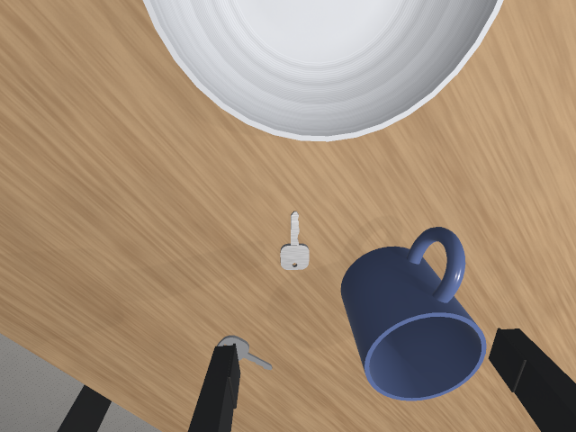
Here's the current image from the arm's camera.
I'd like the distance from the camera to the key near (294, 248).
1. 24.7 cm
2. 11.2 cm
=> 1
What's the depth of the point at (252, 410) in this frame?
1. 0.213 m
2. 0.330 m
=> 2
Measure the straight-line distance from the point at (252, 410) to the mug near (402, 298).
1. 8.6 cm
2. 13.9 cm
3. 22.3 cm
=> 3
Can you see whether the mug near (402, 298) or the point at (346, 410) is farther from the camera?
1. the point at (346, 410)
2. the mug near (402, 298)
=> 1
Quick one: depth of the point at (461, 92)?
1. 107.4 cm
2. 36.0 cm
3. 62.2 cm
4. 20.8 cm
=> 4
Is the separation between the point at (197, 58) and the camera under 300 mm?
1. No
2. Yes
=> 2
